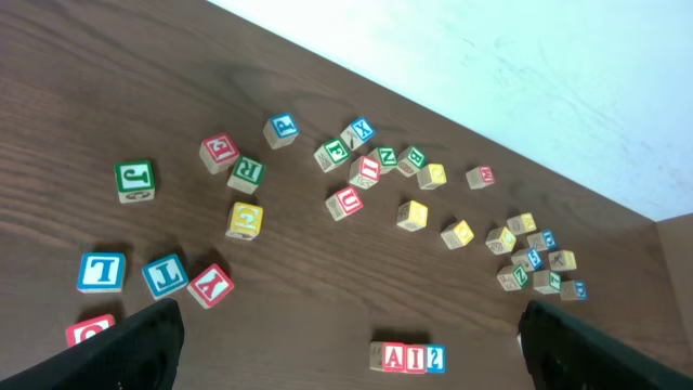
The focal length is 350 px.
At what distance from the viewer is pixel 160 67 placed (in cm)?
40.7

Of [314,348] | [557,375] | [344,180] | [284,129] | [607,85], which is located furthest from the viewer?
[607,85]

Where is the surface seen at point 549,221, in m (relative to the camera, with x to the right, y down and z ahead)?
(0.393, 0.051, 0.685)

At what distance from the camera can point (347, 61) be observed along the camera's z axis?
542 mm

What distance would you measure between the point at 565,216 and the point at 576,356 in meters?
0.762

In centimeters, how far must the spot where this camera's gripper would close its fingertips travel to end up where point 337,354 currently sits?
33.6

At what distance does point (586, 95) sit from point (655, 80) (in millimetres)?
86

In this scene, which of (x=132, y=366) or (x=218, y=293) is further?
(x=218, y=293)

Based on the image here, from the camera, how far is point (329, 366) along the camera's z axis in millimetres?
390

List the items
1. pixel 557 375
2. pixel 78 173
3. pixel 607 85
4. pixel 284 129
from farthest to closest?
1. pixel 607 85
2. pixel 284 129
3. pixel 78 173
4. pixel 557 375

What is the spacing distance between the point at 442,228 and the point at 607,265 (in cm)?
46.1

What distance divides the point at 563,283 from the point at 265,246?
1.760ft

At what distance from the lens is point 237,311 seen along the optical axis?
36.3 cm

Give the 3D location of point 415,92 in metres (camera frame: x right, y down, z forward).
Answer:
(0.111, -0.172, 0.590)

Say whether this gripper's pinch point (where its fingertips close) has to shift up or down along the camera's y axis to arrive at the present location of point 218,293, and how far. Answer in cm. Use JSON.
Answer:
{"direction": "down", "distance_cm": 5.8}

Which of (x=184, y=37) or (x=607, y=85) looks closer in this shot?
(x=184, y=37)

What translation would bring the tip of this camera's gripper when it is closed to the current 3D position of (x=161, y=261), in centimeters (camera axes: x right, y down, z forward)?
(-16.9, 2.6, 22.2)

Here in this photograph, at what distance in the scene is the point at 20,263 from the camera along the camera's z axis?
0.962ft

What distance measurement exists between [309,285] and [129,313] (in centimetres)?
17.9

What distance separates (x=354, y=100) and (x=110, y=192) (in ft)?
1.123

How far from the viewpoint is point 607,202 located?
82.9 centimetres

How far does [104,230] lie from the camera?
1.081 feet

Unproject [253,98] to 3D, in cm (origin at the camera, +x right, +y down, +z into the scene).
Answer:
(-12.3, -12.6, 45.4)

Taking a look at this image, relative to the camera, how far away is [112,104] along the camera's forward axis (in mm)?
369

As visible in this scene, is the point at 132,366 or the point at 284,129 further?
the point at 284,129

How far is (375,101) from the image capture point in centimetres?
55.8

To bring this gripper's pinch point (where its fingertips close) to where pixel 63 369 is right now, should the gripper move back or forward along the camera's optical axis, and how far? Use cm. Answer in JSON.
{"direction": "back", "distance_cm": 3.4}
